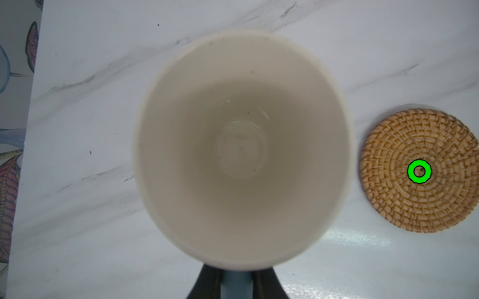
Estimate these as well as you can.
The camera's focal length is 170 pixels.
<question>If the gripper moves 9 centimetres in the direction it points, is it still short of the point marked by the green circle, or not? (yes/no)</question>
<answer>no</answer>
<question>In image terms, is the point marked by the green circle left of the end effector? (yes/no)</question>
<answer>no</answer>
